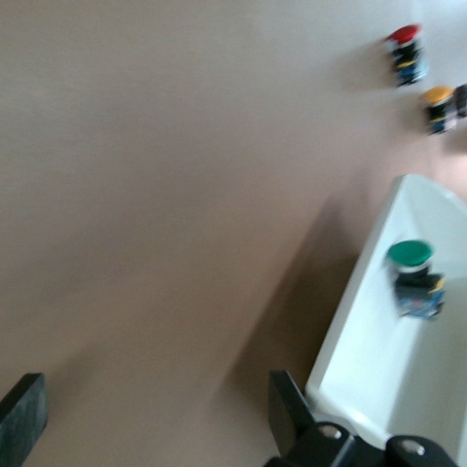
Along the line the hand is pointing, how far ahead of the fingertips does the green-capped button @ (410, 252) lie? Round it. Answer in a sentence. Projected onto the approach axis, the distance from the fingertips to the green-capped button @ (410, 252) comes to 23 centimetres.
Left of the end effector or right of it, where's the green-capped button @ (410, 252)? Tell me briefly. Measured against the claw, the green-capped button @ (410, 252) lies right.
